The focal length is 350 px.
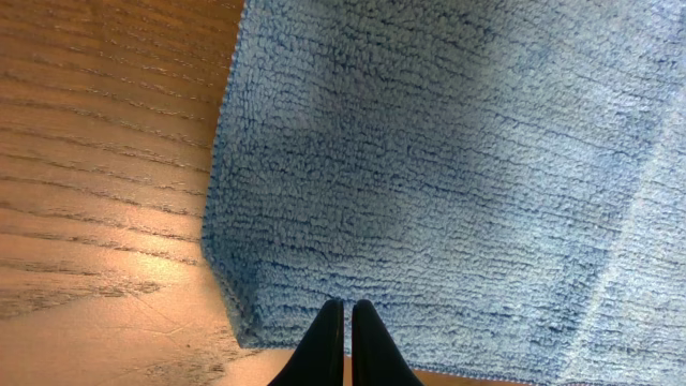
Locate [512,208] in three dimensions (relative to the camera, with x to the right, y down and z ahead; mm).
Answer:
(63, 6, 131)

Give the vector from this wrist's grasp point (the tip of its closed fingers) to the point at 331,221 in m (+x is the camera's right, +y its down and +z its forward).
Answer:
(-0.004, -0.025, 0.021)

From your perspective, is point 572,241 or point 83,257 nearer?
point 83,257

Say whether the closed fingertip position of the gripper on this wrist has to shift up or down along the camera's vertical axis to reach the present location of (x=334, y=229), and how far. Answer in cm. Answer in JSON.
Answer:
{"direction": "up", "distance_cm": 2.2}

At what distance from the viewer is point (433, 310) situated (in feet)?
0.43

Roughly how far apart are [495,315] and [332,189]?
0.09m

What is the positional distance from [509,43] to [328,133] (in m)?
0.07

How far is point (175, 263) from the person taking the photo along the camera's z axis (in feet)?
0.36

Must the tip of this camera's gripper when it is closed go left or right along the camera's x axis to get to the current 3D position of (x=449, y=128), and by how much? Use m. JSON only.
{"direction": "right", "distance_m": 0.036}

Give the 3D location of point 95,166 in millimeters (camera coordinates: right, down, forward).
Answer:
(-73, -8, 101)

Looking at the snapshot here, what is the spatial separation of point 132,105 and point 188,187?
0.091 ft

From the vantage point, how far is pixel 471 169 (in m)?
0.12

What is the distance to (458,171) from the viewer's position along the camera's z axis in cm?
12.3

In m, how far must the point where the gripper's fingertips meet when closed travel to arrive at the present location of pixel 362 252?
0.03

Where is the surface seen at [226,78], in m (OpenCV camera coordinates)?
(-0.035, -0.034, 0.103)

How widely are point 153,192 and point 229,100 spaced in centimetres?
3.6

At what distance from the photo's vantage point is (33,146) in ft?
0.31

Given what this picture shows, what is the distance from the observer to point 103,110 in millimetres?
98

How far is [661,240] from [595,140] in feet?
0.20

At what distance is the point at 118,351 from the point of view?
0.368ft

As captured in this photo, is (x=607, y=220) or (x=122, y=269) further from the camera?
(x=607, y=220)

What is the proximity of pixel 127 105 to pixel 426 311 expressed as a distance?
0.396 feet

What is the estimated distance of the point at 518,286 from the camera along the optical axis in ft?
0.45

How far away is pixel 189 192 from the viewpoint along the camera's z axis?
10.7 centimetres

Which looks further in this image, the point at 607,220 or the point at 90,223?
the point at 607,220
